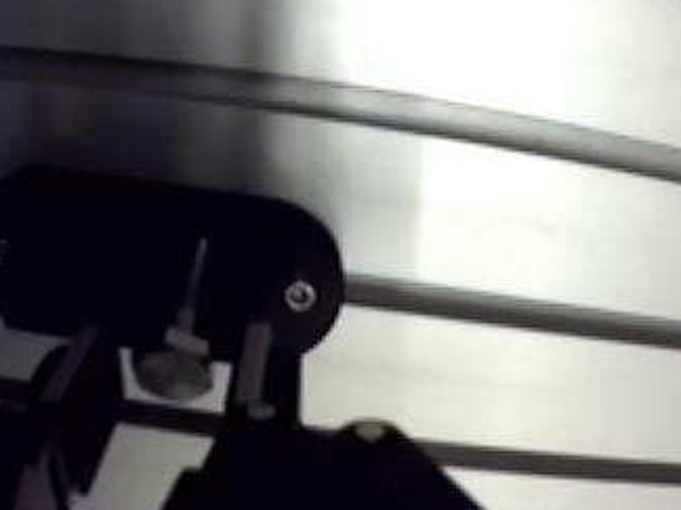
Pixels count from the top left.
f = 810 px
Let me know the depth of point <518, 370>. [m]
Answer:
Roughly 0.229 m.
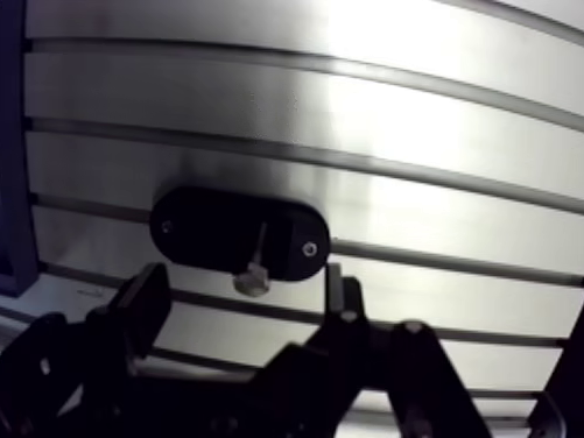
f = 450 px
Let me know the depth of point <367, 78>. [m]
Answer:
Roughly 0.224 m.
